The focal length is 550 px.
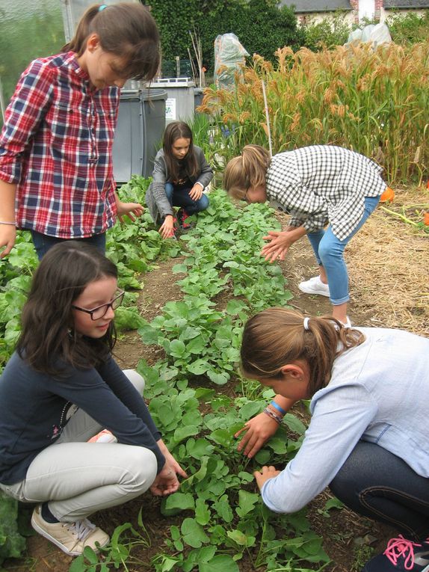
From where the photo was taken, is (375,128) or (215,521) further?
(375,128)

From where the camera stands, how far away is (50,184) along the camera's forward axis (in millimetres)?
1959

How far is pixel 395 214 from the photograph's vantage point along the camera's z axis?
16.1 ft

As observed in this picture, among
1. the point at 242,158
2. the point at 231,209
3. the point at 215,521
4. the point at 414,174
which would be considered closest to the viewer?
the point at 215,521

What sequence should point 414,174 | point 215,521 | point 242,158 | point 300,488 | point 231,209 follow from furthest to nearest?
point 414,174 > point 231,209 > point 242,158 > point 215,521 > point 300,488

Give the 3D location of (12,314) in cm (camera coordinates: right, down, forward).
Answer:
(-98, 14, 269)

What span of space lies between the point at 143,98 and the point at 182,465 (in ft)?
14.3

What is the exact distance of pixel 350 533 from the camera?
5.88 feet

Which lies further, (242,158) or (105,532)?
(242,158)

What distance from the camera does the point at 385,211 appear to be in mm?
5102

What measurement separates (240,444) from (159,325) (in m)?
0.87

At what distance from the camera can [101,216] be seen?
2.12 meters

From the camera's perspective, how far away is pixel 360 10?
110ft

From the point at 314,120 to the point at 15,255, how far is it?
3.06 meters

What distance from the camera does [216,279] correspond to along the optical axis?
3225mm

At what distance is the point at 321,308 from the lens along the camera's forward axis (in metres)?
3.34

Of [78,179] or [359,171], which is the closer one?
[78,179]

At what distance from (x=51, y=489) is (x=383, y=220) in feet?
13.2

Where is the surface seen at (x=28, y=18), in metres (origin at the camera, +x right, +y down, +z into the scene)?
(-1.50, -2.16, 4.47)

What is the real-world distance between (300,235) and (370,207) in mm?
390

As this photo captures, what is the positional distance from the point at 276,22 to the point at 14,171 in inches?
878

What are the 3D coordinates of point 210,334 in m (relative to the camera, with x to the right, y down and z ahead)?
(-0.02, 0.23, 2.60)

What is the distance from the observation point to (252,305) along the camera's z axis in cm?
299
